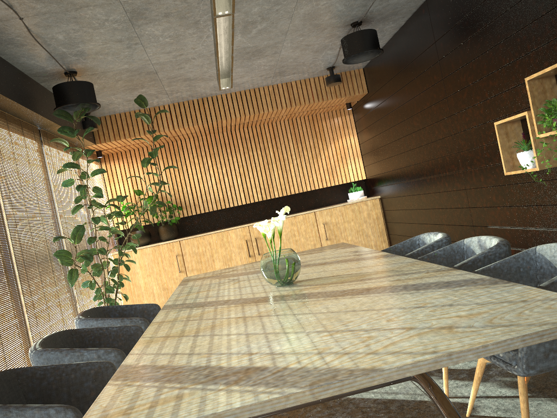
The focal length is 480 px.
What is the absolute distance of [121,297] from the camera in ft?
27.4

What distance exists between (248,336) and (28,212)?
158 inches

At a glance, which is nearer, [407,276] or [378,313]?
[378,313]

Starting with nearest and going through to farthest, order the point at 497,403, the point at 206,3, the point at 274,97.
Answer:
the point at 497,403, the point at 206,3, the point at 274,97

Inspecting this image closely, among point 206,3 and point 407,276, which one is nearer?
point 407,276

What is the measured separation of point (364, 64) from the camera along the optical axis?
8070mm

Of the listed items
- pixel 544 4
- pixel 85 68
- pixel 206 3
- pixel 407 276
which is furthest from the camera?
pixel 85 68

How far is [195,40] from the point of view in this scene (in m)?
5.43

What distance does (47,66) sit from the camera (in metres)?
5.28

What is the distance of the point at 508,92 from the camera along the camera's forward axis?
4.50 meters

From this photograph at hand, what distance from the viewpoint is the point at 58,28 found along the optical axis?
14.5 ft

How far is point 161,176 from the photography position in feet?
30.3

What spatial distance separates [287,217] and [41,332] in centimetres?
468

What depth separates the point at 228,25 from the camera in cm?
361

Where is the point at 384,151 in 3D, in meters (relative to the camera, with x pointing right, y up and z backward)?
(1.78, 0.98, -8.12)

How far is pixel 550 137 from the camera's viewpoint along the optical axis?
155 inches

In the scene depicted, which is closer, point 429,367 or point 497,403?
point 429,367

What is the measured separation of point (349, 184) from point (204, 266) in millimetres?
3310

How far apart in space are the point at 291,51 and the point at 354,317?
5.12 metres

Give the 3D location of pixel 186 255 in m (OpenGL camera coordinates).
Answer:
(-1.62, -0.82, -8.47)

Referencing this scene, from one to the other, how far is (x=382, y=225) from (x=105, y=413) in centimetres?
765

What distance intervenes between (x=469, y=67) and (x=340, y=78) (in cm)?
294

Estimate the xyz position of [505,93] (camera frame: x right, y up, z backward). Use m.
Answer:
(2.14, 1.09, -4.55)
